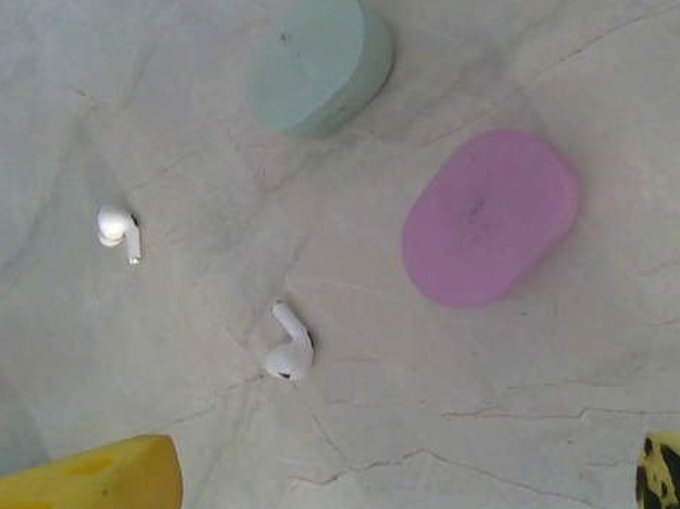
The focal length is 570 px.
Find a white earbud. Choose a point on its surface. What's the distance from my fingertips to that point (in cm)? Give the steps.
Where the fingertips would meet: pixel (407, 464), depth ≈ 9.3 cm
White earbud: pixel (115, 224), depth ≈ 28.9 cm
Ahead = object depth − fingertip depth = 28.9 − 9.3 = 19.6 cm
Right of the fingertips ≈ -14.5 cm
Down from the fingertips ≈ -4.8 cm
Straight-line distance = √(ahead² + right² + down²) = √(19.6² + (-14.5)² + (-4.8)²) = 24.8 cm
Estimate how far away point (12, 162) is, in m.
0.36
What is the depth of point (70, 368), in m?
0.33
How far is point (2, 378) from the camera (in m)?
0.37
